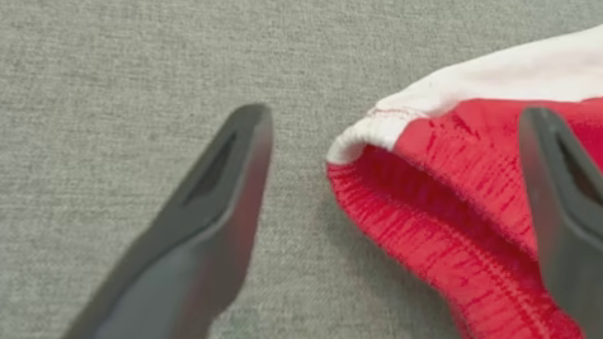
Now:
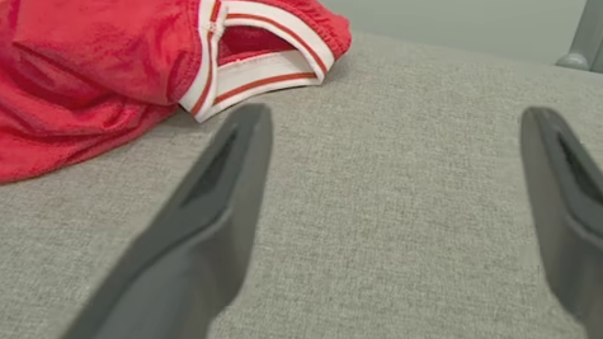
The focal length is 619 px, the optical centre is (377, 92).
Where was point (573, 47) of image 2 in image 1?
out of view
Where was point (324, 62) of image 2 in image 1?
out of view
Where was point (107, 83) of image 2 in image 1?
out of view
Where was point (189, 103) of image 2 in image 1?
out of view
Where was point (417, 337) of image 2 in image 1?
[4, 274]
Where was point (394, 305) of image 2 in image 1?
out of view
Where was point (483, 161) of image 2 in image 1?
out of view
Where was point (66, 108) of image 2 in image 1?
out of view
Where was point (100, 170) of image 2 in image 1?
out of view
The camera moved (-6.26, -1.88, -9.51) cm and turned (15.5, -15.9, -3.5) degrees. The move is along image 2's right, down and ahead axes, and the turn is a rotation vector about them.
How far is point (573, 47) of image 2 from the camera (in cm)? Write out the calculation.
In image 1: out of view, so can't triangulate
Depth ≈ 75.9 cm
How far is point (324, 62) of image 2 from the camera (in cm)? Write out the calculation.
In image 1: out of view, so can't triangulate
Depth ≈ 36.6 cm
